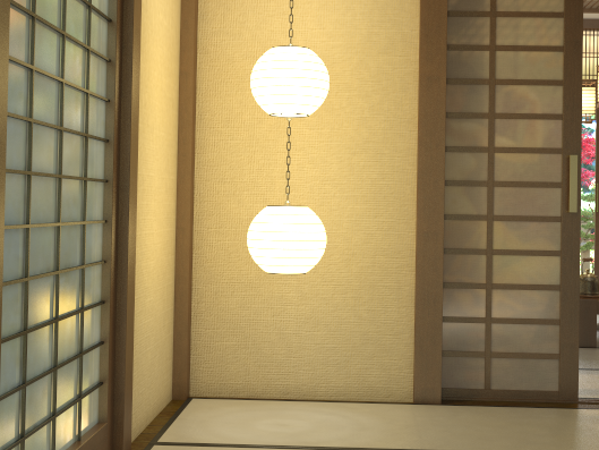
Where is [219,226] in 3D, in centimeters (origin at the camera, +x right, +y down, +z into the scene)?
(-42, 0, 525)

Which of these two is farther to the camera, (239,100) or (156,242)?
(239,100)

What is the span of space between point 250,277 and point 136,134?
1498 mm

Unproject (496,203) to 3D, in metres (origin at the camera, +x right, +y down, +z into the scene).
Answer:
(1.04, -0.11, 5.30)

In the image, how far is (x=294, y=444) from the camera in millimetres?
4215

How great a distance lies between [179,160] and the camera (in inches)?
203

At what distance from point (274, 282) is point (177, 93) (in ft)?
3.60

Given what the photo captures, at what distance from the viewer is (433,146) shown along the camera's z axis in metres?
5.14

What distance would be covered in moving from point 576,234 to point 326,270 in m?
1.33

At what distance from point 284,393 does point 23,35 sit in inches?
115

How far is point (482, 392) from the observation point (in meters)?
5.32

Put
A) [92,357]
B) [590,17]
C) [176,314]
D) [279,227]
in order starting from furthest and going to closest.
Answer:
[590,17] > [176,314] > [279,227] > [92,357]

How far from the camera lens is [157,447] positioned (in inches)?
163

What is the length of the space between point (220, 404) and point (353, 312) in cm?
83

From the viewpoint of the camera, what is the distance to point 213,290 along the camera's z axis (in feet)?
17.3

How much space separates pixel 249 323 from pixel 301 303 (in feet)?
0.96

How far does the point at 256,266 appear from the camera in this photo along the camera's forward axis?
5.25 metres

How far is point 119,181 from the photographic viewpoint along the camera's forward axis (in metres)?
3.85

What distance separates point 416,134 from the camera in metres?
5.19

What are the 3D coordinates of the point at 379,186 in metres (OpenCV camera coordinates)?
(0.42, -0.20, 5.21)

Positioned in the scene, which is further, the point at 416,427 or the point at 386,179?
the point at 386,179

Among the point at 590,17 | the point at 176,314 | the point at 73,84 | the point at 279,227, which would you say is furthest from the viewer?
the point at 590,17
